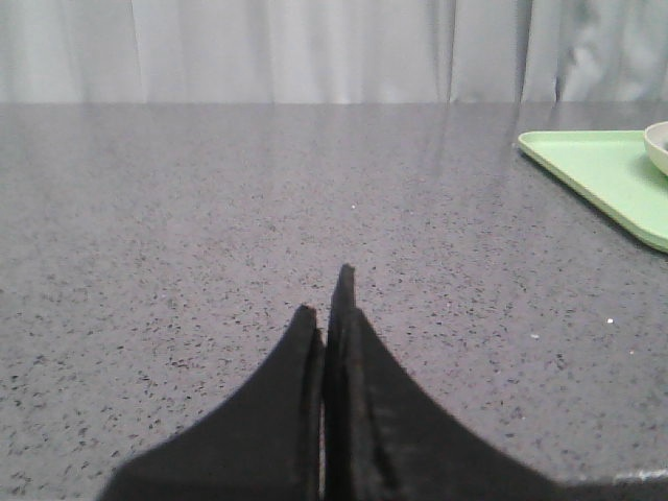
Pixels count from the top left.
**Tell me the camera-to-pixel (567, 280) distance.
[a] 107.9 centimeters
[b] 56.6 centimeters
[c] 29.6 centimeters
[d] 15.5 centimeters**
c

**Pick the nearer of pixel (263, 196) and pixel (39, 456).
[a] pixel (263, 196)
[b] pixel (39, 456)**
b

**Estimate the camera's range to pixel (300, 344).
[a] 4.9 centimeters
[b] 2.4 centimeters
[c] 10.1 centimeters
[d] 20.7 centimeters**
c

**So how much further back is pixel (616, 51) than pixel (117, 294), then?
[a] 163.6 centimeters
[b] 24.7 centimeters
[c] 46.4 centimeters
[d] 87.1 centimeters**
c

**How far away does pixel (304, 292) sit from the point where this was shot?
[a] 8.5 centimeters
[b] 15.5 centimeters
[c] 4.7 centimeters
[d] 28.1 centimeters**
d

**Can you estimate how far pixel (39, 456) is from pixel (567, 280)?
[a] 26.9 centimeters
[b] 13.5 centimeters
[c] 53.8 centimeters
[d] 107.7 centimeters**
a

